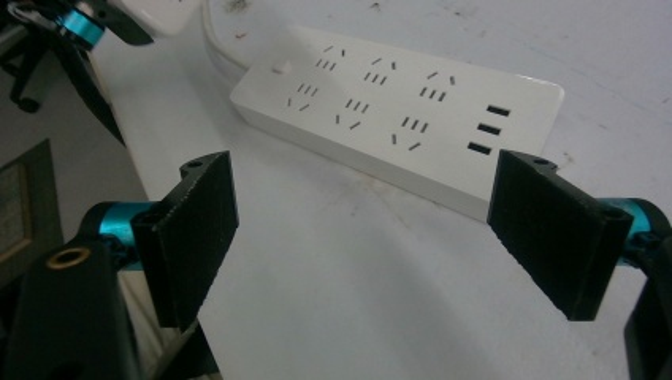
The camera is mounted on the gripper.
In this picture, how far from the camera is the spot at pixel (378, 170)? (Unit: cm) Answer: 22.0 centimeters
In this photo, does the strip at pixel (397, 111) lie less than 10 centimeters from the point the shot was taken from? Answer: no
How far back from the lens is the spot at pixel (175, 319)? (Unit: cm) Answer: 7.6 centimeters
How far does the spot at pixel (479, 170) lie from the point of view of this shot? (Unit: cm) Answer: 18.8 centimeters
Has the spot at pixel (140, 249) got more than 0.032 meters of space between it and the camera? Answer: yes
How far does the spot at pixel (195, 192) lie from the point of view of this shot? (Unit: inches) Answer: 3.4 inches
